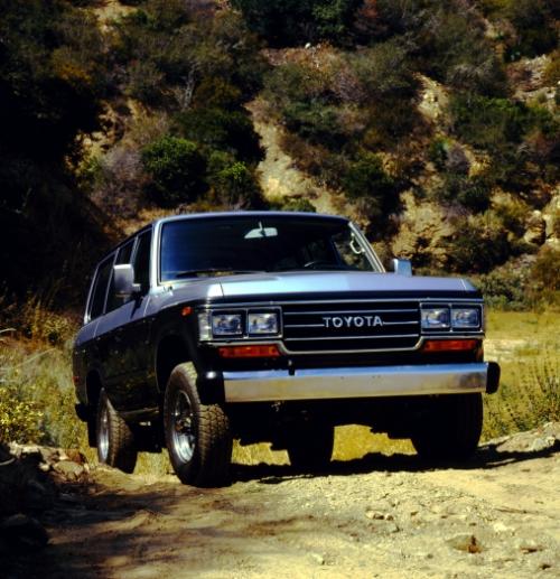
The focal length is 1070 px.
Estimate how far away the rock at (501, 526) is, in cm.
516.0
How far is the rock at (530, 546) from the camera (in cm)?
484.4
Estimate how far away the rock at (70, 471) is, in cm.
788.1
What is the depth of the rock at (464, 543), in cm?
492.2
